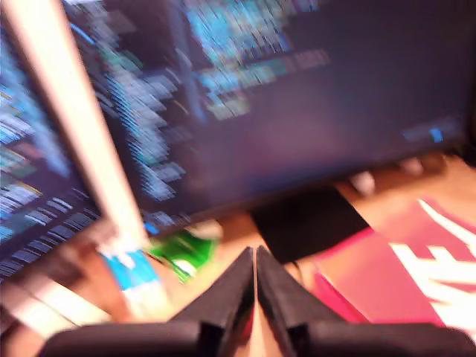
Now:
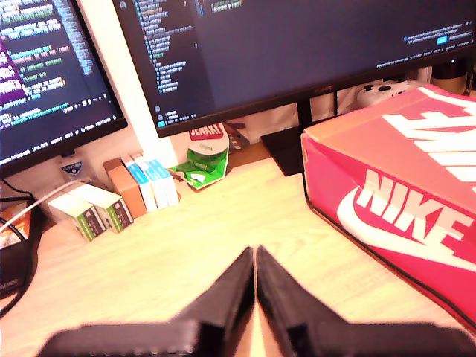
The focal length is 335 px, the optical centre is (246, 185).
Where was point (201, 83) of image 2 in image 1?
[193, 187]
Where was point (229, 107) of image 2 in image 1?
[222, 207]
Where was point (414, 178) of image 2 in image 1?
out of view
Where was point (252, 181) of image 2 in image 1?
hidden
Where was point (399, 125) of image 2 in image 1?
[406, 266]
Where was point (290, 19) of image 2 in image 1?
[291, 123]
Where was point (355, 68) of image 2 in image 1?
[351, 165]
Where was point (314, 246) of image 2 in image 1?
out of view
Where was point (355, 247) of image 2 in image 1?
out of view
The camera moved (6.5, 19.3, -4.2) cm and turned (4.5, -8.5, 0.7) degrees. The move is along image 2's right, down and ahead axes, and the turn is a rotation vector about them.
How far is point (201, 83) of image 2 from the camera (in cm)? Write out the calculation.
Match in image 1: (193, 187)
Lens distortion: small
Without the rotation = (193, 187) rotated by (-4.5, 8.5, -0.7) degrees = (243, 214)
Parallax in y = 214 - 83 = 131 px
Pixels from centre = 214 - 185 = 29 px
Depth = (focal length * move down - pixels from centre * move ahead) / parallax = (335 * 19.3 - 29 * (-4.2)) / 131 = (6465.5 - (-121.8)) / 131 = 6587.3 / 131 = 50.3 cm
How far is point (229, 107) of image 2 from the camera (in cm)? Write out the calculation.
Match in image 1: (222, 207)
Lens distortion: small
Without the rotation = (222, 207) rotated by (-4.5, 8.5, -0.7) degrees = (272, 234)
Parallax in y = 234 - 107 = 127 px
Pixels from centre = 234 - 185 = 49 px
Depth = (focal length * move down - pixels from centre * move ahead) / parallax = (335 * 19.3 - 49 * (-4.2)) / 127 = (6465.5 - (-205.8)) / 127 = 6671.3 / 127 = 52.5 cm
